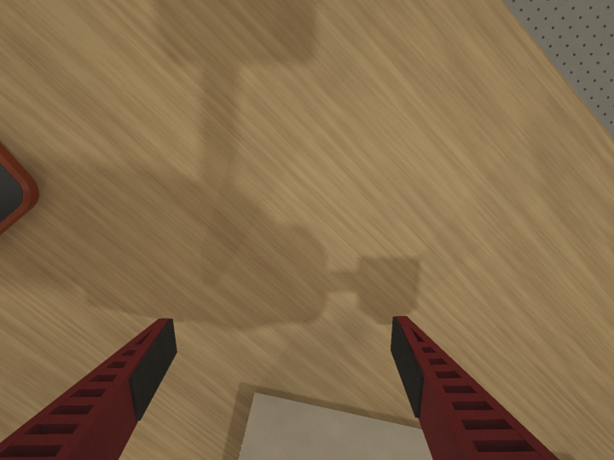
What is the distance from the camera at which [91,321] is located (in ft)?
0.59

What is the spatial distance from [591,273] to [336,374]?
0.422 feet

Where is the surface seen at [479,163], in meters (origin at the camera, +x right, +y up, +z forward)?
(0.073, 0.028, 0.154)

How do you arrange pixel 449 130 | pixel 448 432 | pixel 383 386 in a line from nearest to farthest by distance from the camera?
pixel 448 432 < pixel 449 130 < pixel 383 386

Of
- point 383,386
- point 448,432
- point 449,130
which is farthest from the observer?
point 383,386

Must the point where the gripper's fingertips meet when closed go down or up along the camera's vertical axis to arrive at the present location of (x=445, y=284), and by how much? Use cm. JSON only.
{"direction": "up", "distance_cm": 2.0}

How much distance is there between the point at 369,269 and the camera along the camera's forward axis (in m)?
0.17

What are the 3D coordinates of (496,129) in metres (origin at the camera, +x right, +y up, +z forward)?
(0.078, 0.041, 0.150)

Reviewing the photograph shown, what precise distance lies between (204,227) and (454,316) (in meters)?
0.12

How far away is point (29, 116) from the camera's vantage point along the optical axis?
154 millimetres

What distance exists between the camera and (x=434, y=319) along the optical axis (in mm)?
175

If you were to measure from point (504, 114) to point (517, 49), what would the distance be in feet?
0.08

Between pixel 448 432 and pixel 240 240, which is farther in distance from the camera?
pixel 240 240

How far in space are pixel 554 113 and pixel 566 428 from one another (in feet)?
0.53

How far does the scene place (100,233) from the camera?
16.8 cm

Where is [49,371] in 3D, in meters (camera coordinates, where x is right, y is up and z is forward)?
(-0.134, -0.074, 0.190)

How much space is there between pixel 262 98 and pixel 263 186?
0.119ft

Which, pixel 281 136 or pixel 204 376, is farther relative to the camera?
pixel 204 376

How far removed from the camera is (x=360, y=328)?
0.18 metres

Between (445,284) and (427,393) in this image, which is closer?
(427,393)

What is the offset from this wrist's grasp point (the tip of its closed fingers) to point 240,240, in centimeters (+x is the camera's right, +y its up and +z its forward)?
(-2.0, 4.1, 0.8)

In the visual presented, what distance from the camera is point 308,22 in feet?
0.46

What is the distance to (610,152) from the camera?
5.97 inches

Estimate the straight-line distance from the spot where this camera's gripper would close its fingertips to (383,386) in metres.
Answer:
0.07

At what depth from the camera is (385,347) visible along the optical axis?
0.591 ft

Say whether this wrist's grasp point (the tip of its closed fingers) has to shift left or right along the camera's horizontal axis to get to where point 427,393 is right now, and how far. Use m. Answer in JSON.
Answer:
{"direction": "right", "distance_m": 0.049}

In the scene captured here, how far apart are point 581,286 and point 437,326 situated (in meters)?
0.07
